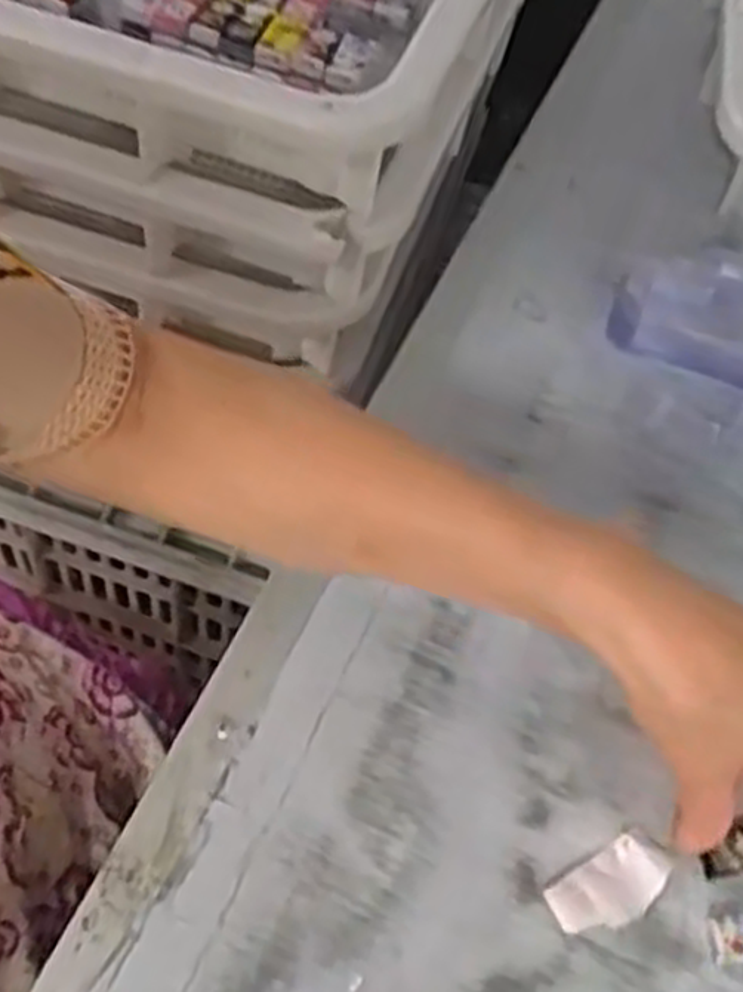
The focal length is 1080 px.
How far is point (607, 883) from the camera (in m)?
0.43
